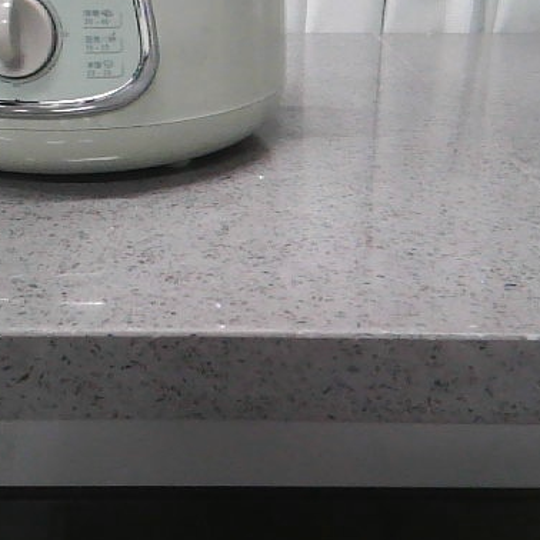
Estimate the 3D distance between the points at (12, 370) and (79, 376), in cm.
2.5
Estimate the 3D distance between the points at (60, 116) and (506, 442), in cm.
24.8
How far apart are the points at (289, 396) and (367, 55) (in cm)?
65.4
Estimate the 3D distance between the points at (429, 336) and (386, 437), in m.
0.065
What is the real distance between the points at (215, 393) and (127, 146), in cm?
14.4
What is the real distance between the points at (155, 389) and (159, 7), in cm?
18.0
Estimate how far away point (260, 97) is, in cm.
39.6
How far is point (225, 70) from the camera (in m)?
0.365
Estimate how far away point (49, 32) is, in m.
0.316
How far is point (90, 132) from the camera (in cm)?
34.2
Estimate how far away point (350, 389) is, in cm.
25.9
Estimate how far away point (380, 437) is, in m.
0.294
